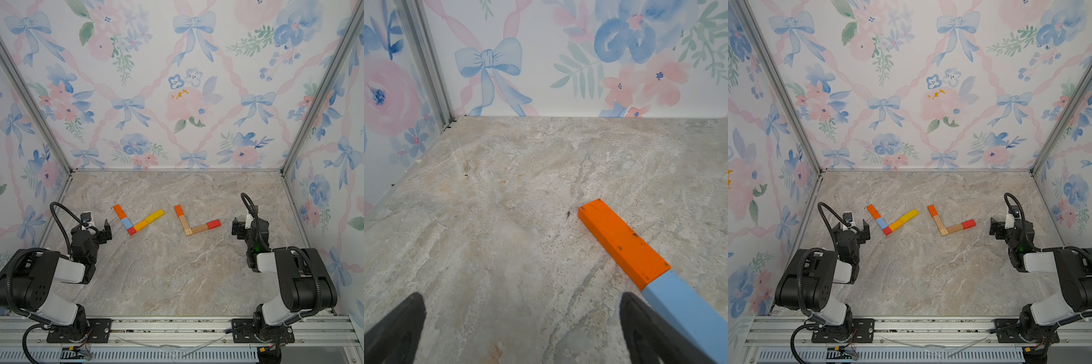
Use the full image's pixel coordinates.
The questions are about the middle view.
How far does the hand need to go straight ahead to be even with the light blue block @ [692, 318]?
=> 1.0 in
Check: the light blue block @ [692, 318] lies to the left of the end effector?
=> no
